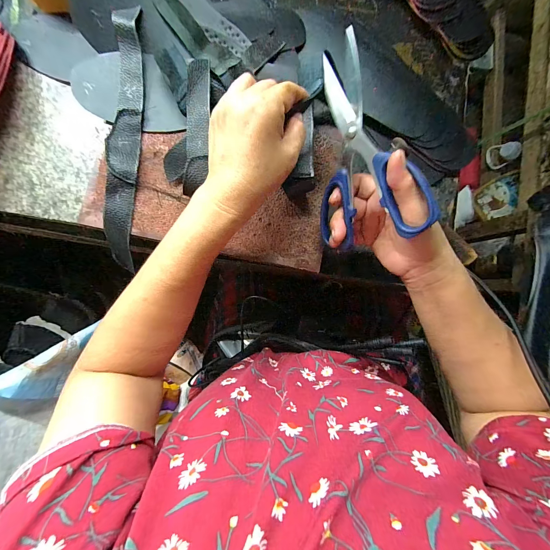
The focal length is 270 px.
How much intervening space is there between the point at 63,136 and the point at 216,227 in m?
0.27

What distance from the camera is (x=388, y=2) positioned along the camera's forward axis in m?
0.40

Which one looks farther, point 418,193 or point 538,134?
point 538,134

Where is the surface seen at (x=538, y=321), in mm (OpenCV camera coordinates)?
(490, 87, 503)

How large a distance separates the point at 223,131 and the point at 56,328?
1.590ft

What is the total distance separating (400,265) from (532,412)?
0.18 meters

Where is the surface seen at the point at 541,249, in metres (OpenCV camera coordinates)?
(0.507, -0.048, 0.516)

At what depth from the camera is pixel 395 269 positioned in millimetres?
285

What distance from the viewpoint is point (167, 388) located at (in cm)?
50.0

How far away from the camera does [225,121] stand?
0.22 m

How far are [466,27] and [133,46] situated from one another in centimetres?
45.6

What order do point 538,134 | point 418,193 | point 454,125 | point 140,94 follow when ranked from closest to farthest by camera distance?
point 418,193 → point 140,94 → point 454,125 → point 538,134

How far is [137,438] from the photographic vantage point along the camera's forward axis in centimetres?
20.5

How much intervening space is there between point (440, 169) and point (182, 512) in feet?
1.51

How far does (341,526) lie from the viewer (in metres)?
0.15

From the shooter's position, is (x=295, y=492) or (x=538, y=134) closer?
(x=295, y=492)

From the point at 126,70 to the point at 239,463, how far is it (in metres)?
0.41

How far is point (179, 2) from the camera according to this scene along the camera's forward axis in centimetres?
31.3

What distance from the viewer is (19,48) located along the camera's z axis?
333mm

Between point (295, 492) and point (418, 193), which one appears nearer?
point (295, 492)

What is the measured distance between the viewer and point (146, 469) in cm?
19.3

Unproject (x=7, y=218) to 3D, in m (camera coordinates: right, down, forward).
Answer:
(-0.333, -0.070, 0.337)

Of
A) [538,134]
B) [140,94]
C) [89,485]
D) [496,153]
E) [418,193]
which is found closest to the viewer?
[89,485]
